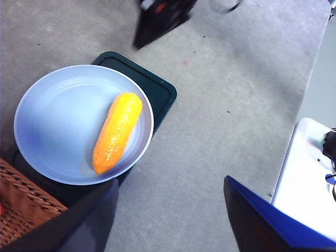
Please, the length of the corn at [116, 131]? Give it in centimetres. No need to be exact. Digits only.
14
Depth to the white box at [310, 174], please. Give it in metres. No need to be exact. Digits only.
0.43
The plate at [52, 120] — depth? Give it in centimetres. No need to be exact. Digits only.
39
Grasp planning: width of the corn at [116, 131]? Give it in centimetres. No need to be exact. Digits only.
4
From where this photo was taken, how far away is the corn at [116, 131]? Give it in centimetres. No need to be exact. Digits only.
36
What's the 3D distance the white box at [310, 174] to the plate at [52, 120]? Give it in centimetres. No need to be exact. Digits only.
46
